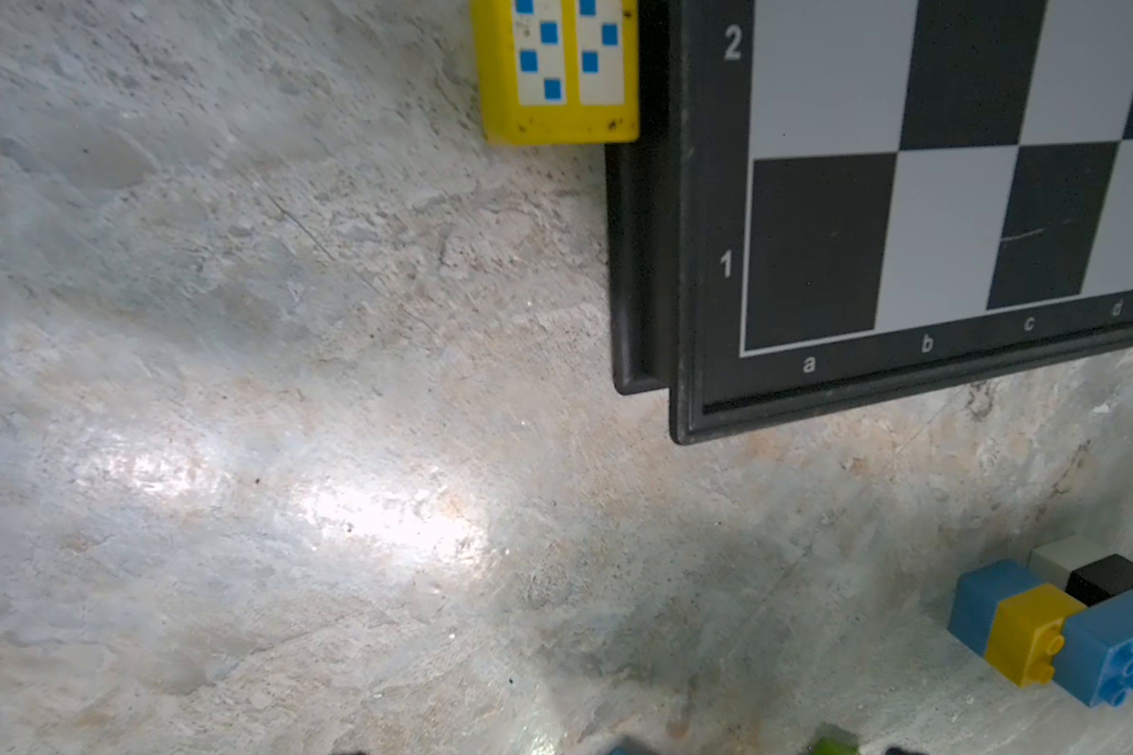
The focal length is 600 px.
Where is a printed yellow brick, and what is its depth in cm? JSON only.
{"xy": [1023, 645], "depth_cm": 25.8}
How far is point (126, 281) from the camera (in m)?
0.13
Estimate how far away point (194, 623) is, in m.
0.16
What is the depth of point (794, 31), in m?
0.12
